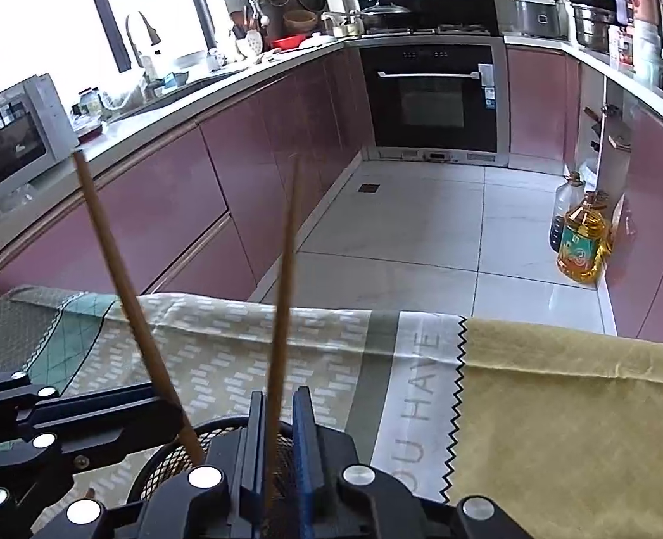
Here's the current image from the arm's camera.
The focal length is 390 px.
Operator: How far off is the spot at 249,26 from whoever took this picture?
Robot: The distance from the camera to the spot at 249,26 is 1931 mm.
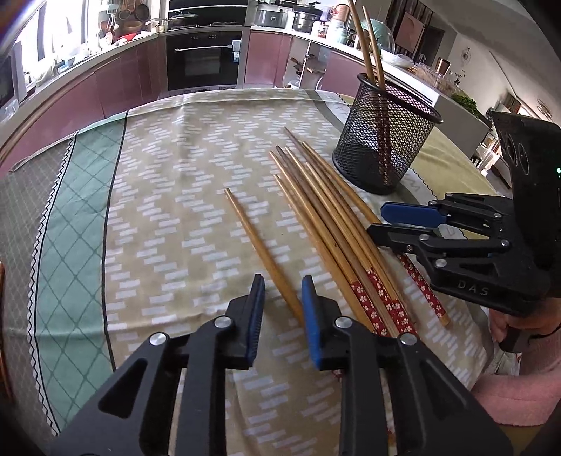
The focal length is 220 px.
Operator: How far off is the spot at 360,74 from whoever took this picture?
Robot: The distance from the camera to the spot at 360,74 is 155 mm.
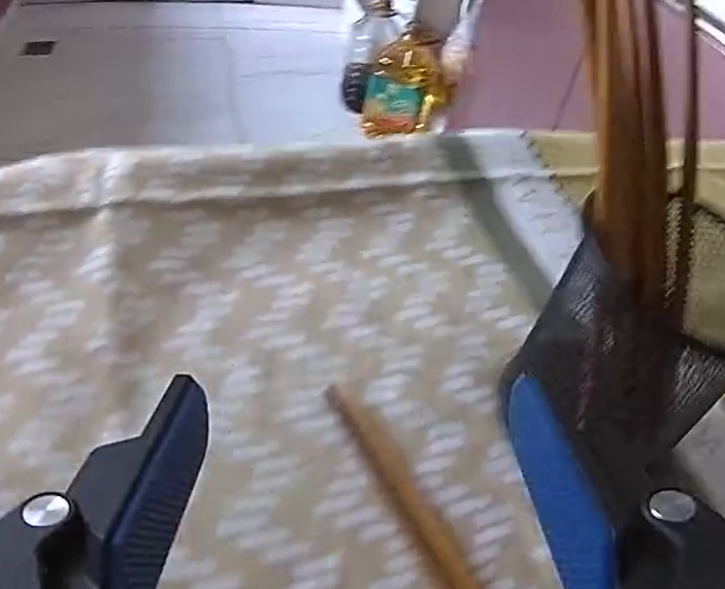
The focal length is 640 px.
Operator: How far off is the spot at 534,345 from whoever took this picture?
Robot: The distance from the camera to the spot at 534,345 is 242 mm.
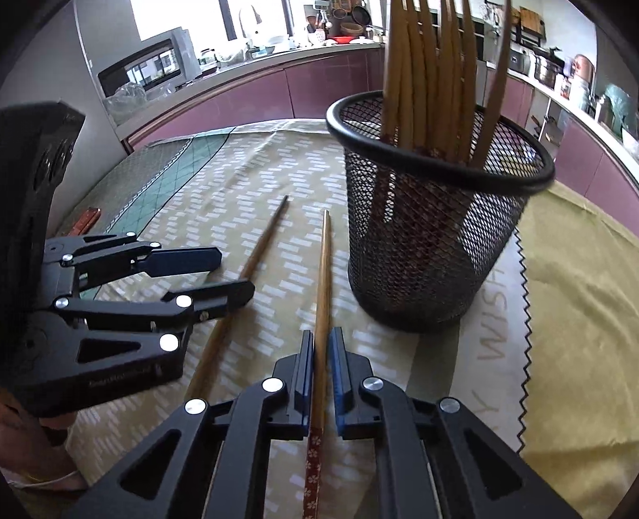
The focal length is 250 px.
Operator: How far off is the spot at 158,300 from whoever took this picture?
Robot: The distance from the camera to the spot at 158,300 is 159 mm.
